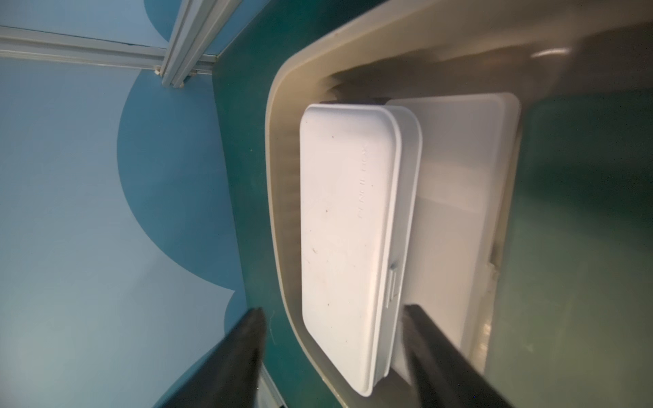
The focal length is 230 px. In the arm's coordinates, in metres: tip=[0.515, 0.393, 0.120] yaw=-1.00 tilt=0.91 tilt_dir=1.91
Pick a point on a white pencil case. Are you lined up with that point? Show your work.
White pencil case: pixel (347, 229)
Spot straight below the gripper: (449, 252)
Offset right in the picture ≈ -0.044 m
Offset up in the picture ≈ 0.015 m
Picture right, in the arm's axes = (cos(yaw), sin(yaw)) = (cos(-1.00), sin(-1.00)) = (0.540, -0.841)
Picture up, in the arm's axes = (-sin(yaw), cos(yaw)) = (0.841, 0.540)
Move = offset right * picture right + offset up * picture up = -0.044 * (0.540, -0.841) + 0.015 * (0.841, 0.540) = (-0.011, 0.045) m
New position = tip + move = (0.515, 0.393) + (-0.011, 0.045) = (0.504, 0.438) m
Length of the move = sqrt((-0.011)^2 + 0.045^2) = 0.046 m
Lined up (within 0.02 m)? 0.046 >= 0.02, so no
